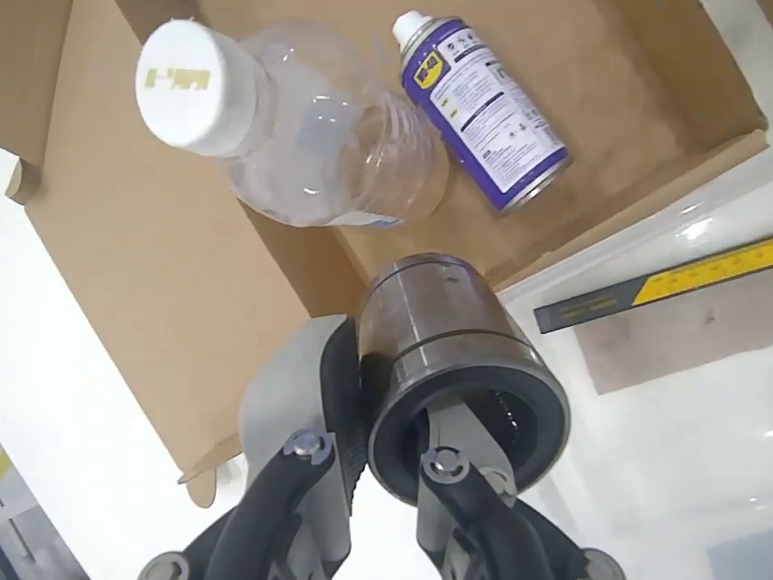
* **closer to camera (the dark ringed steel sleeve at (x=437, y=326) vs the caliper at (x=751, y=258)):** dark ringed steel sleeve
* **depth reading for the can at (x=485, y=117) (cm):** 20
* **width of the can at (x=485, y=117) (cm):** 4
